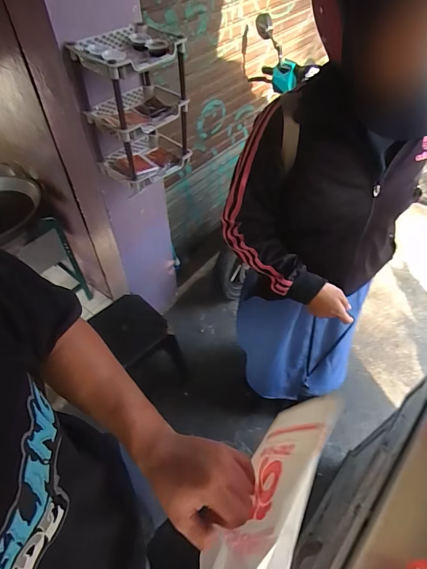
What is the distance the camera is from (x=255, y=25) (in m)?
1.432

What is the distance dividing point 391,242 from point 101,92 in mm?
818

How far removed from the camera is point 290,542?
351 millimetres

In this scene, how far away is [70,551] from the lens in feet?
1.042

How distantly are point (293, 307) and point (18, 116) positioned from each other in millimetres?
1146

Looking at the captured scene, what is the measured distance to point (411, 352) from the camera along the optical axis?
5.435 feet

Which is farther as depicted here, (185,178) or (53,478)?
(185,178)

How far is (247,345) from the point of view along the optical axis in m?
1.136

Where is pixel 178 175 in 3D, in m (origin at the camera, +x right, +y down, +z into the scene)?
(-0.166, -0.516, 1.684)

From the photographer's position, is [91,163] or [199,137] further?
[199,137]

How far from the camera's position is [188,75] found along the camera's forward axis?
1.391 meters

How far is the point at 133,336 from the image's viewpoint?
1.273 meters

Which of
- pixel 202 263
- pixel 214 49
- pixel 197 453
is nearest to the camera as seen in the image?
pixel 197 453

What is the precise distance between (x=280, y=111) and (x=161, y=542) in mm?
1360

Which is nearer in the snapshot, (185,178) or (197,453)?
(197,453)

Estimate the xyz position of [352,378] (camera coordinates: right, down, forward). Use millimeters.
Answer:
(628, 426, 1614)

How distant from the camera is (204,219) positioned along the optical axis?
1961 millimetres

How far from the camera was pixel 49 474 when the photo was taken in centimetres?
28.7

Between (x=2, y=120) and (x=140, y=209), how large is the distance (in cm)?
65.4

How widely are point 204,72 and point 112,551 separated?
1528mm

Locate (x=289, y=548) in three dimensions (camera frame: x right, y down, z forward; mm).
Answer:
(74, 258, 349)

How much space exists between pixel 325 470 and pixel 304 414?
3.733ft

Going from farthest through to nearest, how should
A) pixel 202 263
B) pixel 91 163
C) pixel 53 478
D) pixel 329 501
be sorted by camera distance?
pixel 202 263, pixel 329 501, pixel 91 163, pixel 53 478
